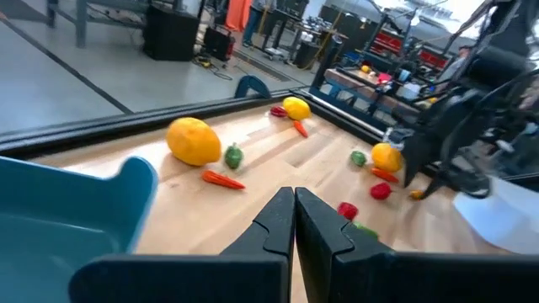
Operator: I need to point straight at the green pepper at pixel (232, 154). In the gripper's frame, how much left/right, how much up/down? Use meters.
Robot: It's 0.066 meters left and 0.078 meters down.
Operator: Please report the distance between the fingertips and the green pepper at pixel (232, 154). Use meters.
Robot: Something like 0.287 meters.
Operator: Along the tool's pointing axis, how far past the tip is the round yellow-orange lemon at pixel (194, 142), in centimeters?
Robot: Something like 22.5 centimeters.
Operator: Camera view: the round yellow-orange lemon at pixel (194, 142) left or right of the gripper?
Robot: Going by the photo, left.
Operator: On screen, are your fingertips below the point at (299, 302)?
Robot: No.
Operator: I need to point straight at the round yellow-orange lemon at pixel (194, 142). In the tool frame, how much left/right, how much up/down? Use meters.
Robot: Move 0.106 meters left and 0.047 meters down.
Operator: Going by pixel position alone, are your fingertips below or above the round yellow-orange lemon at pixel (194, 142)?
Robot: In the image, the fingertips are below the round yellow-orange lemon at pixel (194, 142).
